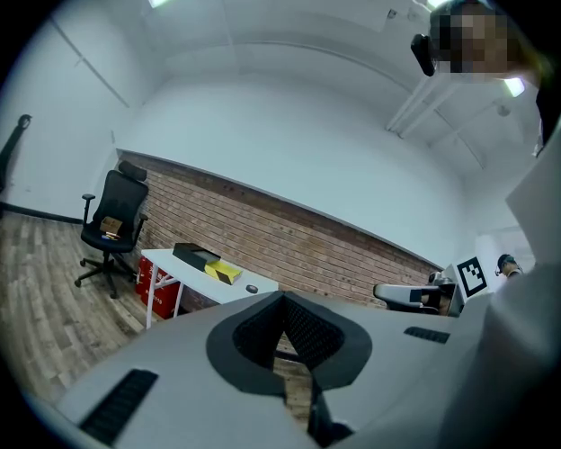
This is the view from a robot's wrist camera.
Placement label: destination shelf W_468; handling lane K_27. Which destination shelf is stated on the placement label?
The stated destination shelf is W_468.
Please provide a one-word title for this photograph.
Workspace
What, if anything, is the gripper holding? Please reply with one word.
Nothing
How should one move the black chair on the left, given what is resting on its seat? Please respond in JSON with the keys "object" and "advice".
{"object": "black office chair", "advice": "Roll it slowly on its casters so that the items on the seat do not slide off."}
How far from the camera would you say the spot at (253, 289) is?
Around 29.1 inches
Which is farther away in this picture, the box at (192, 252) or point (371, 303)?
Point (371, 303)
